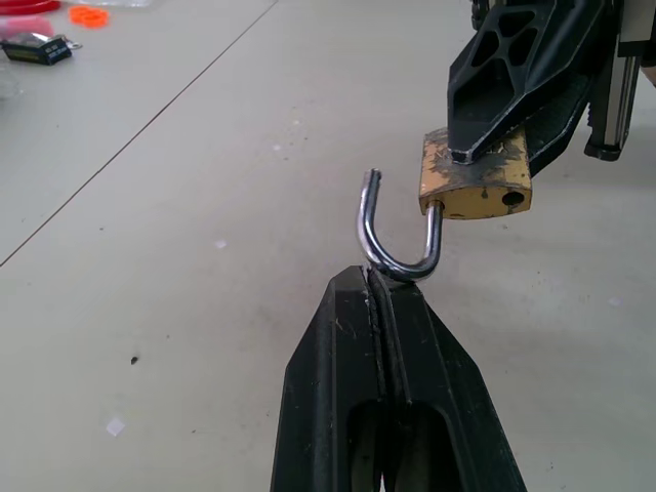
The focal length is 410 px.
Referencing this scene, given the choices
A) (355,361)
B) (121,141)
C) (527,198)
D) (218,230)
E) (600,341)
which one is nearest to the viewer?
(355,361)

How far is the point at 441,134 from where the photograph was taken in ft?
0.324

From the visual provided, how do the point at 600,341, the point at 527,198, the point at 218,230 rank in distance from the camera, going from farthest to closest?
the point at 218,230, the point at 600,341, the point at 527,198

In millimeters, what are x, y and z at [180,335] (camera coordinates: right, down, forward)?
(-61, 37, 167)

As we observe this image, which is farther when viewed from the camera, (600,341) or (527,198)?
(600,341)

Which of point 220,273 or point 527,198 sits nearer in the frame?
point 527,198

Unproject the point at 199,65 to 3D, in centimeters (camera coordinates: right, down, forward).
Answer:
(-11.4, -16.2, 35.6)

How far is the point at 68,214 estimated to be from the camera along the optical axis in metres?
0.216

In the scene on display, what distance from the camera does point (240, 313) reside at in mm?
176

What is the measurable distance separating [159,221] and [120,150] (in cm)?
8.2

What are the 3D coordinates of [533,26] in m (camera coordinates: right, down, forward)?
(0.047, -0.051, 0.091)

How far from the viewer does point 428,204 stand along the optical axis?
0.302 ft

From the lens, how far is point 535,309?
0.587 feet

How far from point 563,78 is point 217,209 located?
173 mm

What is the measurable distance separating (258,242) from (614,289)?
0.563 ft

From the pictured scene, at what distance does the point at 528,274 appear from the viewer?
0.193 m

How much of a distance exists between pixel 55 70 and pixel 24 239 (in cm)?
21.9

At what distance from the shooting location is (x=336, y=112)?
299mm

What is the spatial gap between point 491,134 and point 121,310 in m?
0.161

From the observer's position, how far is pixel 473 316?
176mm

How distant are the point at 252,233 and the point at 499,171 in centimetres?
14.5

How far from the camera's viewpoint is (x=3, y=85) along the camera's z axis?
1.052 ft

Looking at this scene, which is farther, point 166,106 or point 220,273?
point 166,106
